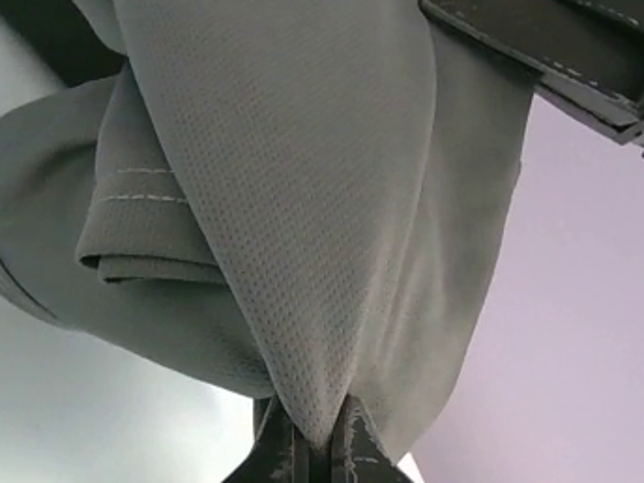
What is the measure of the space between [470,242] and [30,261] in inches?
4.84

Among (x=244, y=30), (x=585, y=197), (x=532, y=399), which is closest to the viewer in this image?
(x=244, y=30)

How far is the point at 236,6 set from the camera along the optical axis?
0.164m

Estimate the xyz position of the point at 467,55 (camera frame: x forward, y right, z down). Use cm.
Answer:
(24.0, 4.6, -5.9)

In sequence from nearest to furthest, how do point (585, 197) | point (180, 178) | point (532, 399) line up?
1. point (180, 178)
2. point (585, 197)
3. point (532, 399)

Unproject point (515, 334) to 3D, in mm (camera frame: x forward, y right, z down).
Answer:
(508, 136, 65)

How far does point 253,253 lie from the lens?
130 mm

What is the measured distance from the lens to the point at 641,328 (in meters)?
0.480

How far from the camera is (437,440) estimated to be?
548 mm

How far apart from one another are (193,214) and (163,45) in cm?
4.0

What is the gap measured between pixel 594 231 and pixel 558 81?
0.852 feet

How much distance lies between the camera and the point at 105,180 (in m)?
0.137

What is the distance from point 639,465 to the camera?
1.654 ft

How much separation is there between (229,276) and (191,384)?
0.641ft

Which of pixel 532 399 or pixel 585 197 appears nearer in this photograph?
pixel 585 197

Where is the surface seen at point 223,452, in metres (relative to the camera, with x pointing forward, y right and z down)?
(0.310, -0.043, 0.092)

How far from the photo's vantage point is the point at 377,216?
0.143m

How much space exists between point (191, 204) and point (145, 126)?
0.022 meters

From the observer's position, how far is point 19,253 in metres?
0.178

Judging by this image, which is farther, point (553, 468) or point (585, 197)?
point (553, 468)

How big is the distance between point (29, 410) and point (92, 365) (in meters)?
0.034

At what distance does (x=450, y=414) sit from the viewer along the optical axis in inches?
21.22
